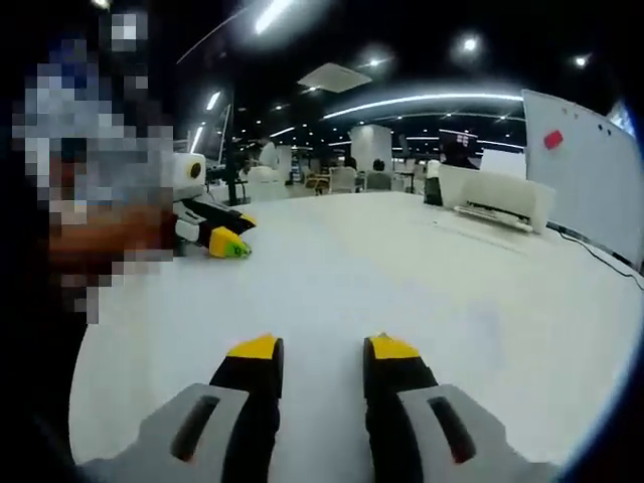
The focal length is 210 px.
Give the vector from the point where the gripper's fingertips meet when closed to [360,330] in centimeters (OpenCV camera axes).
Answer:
(1.4, 0.3, 0.6)

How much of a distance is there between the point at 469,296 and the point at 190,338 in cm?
23.4

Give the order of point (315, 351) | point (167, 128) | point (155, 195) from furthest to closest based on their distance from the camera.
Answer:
point (167, 128) → point (155, 195) → point (315, 351)

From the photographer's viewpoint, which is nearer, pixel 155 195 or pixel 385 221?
pixel 155 195

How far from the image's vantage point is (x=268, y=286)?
0.190m

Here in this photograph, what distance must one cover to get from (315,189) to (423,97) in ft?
9.921

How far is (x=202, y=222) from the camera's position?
0.228 metres

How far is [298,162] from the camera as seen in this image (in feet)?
15.829

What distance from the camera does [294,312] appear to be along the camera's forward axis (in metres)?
0.154

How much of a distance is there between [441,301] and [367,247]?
14.4 cm

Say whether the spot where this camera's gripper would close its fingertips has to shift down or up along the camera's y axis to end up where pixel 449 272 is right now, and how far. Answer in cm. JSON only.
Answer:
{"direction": "up", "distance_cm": 2.4}

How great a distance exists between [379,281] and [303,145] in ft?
17.516

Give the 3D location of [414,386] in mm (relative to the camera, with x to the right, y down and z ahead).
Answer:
(34, 53, 60)

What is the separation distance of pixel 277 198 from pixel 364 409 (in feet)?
7.100

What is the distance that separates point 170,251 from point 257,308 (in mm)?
184

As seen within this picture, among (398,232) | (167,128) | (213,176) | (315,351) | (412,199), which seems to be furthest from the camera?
(167,128)

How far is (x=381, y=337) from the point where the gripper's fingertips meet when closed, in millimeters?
31

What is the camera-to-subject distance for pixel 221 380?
63 millimetres

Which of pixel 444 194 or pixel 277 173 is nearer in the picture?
pixel 444 194

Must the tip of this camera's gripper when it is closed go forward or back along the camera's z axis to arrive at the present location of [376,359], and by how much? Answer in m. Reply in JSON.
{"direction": "back", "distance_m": 0.045}

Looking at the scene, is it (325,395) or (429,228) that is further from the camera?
(429,228)

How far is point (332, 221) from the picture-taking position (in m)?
0.428

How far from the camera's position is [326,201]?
696mm

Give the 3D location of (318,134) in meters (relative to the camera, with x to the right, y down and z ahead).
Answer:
(-0.115, -2.791, 4.850)

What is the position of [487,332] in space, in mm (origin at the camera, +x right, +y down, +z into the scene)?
(123, 66, 113)

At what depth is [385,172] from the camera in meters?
2.891

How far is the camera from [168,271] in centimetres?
20.7
